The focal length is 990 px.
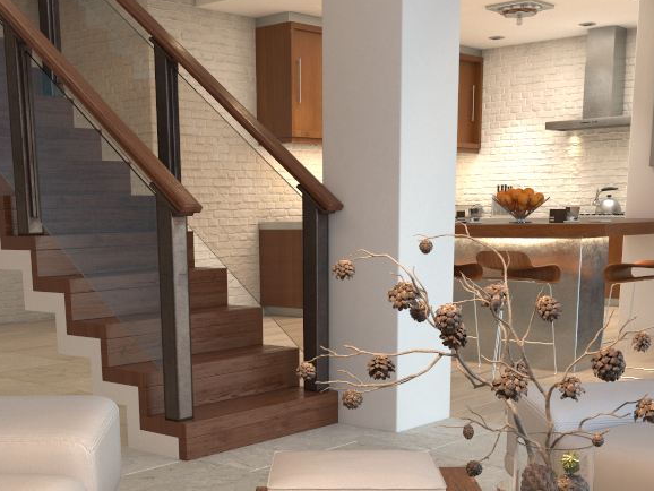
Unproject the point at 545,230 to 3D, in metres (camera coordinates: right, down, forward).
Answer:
(1.26, -0.07, 5.93)

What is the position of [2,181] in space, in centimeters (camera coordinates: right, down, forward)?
(-164, -32, 505)

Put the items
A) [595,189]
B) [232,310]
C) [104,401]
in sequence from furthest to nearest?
[595,189] > [232,310] > [104,401]

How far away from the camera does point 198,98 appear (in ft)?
17.2

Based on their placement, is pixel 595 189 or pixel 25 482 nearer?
pixel 25 482

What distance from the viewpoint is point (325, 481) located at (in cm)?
218

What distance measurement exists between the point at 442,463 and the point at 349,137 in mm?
1582

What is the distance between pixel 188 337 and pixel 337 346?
3.05 ft

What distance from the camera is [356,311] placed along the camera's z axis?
4.68 m

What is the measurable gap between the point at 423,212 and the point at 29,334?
16.7 feet

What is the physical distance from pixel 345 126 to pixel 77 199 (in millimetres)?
1257

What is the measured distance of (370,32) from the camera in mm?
4599

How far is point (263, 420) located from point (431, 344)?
3.03 feet

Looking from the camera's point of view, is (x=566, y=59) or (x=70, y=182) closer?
(x=70, y=182)

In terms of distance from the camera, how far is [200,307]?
5.08 meters

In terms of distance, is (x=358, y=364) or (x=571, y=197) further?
(x=571, y=197)

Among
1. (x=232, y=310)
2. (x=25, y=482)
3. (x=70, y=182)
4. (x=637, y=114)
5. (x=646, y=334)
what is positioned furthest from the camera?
(x=637, y=114)

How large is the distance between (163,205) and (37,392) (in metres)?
2.19

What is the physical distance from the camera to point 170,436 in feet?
13.3

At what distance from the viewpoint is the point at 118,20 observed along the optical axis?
18.4 feet

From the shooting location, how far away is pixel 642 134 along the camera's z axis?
817 centimetres

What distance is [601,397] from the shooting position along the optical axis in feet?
9.12

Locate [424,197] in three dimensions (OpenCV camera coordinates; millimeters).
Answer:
(441, -207, 4659)
